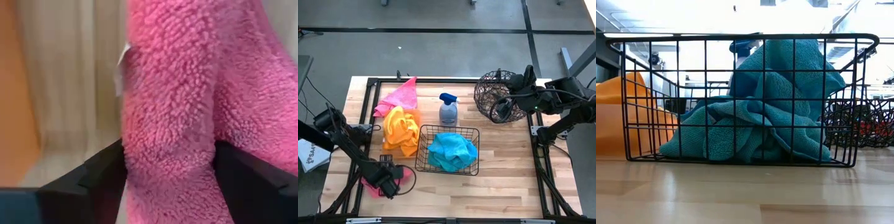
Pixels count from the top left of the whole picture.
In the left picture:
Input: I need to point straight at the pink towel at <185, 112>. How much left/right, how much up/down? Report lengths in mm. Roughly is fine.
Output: 3 right and 27 up
